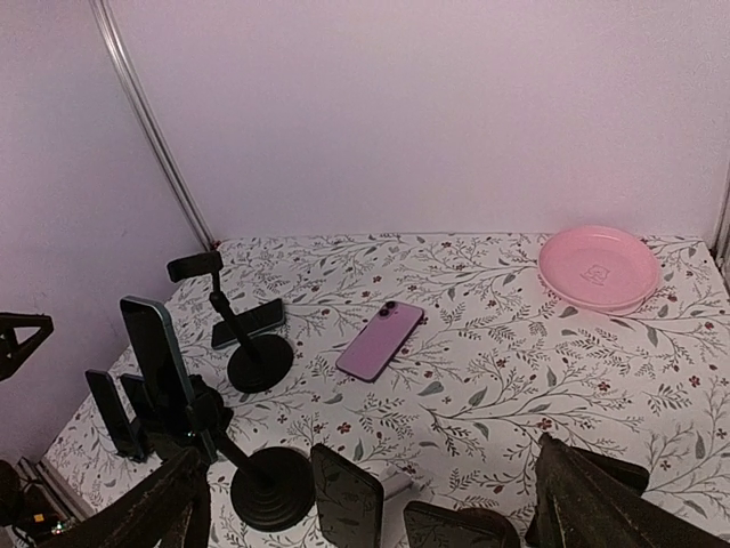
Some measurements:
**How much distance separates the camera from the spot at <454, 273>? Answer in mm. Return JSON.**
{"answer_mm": 638}

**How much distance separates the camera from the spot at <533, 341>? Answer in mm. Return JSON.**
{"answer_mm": 484}

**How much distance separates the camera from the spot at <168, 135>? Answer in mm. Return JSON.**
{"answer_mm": 833}

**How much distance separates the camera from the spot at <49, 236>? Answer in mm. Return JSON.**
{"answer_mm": 621}

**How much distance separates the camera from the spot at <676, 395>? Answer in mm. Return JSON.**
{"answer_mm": 345}

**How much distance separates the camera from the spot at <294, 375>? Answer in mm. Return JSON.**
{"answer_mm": 556}

